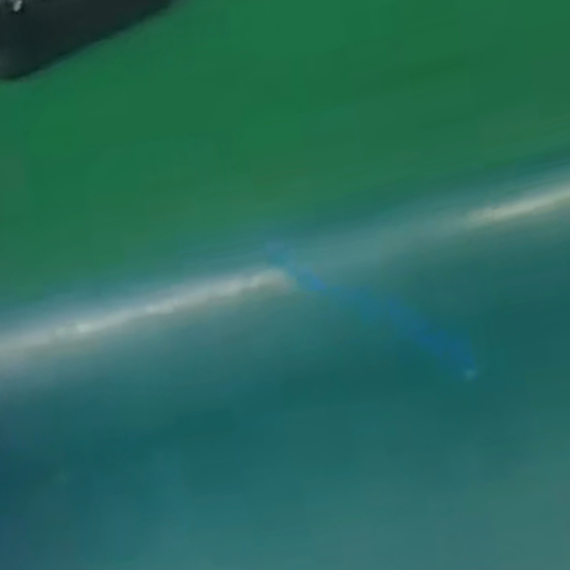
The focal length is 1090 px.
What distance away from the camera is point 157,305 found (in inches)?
10.42

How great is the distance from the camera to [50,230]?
0.284m

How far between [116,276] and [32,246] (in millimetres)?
25

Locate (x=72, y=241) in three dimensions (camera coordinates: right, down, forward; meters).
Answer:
(-0.056, -0.012, 0.282)

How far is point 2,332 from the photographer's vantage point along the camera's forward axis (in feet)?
0.838

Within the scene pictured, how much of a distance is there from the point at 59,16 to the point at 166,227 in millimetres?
67

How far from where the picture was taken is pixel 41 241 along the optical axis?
281 mm

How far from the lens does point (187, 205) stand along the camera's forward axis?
297 mm

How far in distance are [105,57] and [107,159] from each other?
0.044 m

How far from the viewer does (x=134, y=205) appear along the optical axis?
294mm

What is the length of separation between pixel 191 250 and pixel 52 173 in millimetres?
48

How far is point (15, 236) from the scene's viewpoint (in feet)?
0.922

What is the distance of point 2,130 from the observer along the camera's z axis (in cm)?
30.8

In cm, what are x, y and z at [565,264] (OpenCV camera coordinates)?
(6.8, -0.5, 28.0)

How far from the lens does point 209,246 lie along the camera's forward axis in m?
0.285

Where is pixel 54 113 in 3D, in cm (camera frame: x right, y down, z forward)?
(-6.7, -5.0, 31.5)
